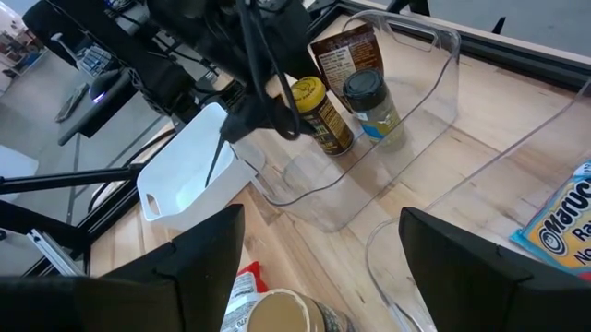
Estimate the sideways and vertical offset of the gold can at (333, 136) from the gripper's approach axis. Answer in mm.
right: 39 mm, then down: 45 mm
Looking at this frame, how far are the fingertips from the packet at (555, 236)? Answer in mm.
217 mm
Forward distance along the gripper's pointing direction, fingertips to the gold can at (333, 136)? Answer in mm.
286 mm
